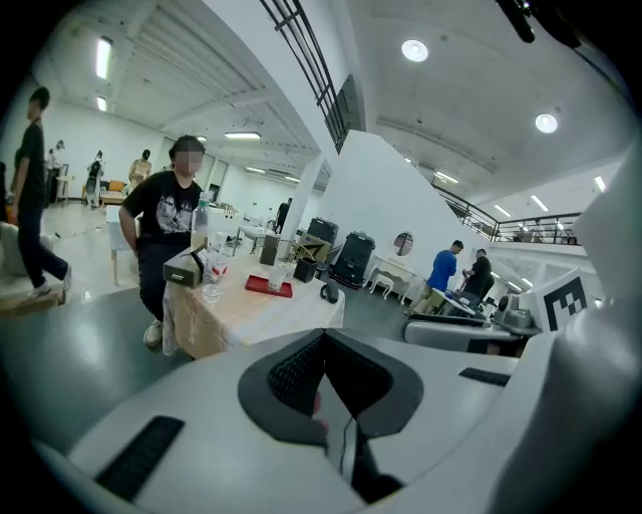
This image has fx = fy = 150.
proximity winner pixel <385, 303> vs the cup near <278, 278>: cup near <278, 278>
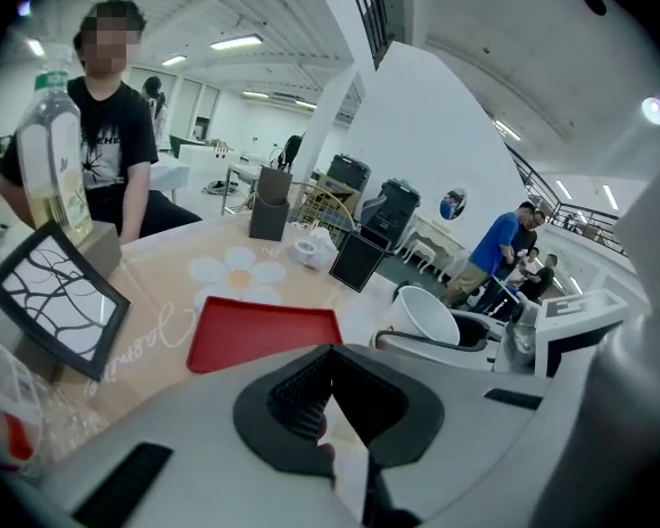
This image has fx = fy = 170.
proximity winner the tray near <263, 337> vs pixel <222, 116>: tray near <263, 337>
